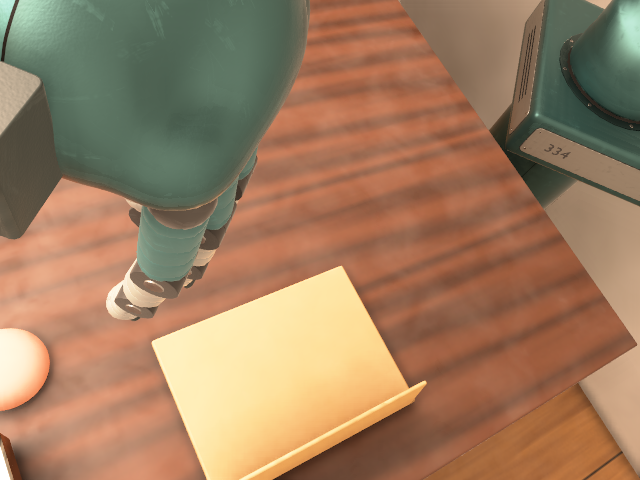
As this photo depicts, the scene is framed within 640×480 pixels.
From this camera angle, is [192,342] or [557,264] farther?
[557,264]

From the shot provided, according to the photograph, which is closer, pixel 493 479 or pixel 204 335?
pixel 204 335

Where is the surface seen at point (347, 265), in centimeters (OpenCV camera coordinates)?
(2.3, 2.1, 47.1)

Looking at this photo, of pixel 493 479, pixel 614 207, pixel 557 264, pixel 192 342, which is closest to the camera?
pixel 192 342

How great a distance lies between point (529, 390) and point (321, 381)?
176 millimetres

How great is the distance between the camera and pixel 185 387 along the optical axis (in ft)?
1.279

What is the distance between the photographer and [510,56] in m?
1.351

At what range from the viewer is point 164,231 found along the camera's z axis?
154mm

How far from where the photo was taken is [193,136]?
0.425 ft

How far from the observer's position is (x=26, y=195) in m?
0.116

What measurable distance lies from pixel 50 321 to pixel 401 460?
26.6 centimetres

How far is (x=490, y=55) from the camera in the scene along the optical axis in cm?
140.3

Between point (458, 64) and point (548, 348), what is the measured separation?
117.7cm

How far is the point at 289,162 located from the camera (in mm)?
503

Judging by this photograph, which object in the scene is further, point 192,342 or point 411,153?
point 411,153

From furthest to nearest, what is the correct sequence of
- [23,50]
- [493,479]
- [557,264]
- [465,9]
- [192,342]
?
[465,9]
[493,479]
[557,264]
[192,342]
[23,50]

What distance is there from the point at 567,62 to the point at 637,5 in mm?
113

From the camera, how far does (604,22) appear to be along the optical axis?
72.3 centimetres

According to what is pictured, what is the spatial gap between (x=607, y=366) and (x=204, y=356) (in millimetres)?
1289

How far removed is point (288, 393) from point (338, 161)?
216 mm

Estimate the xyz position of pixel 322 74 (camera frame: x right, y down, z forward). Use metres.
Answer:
(0.002, -0.163, 0.561)

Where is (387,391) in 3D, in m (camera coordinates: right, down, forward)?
(0.050, 0.113, 0.425)

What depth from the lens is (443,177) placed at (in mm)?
540
